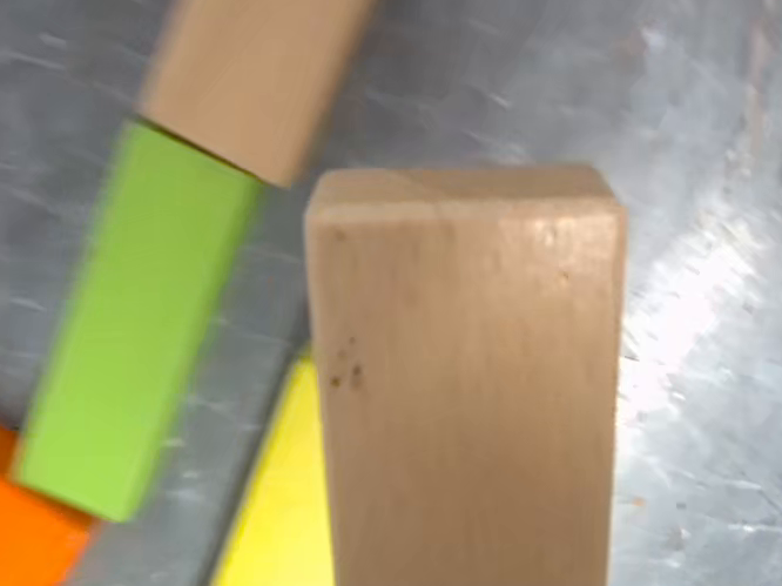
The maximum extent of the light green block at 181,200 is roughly 76 millimeters.
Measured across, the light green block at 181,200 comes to 27 millimeters.
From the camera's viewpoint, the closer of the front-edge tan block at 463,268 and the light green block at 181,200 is the front-edge tan block.
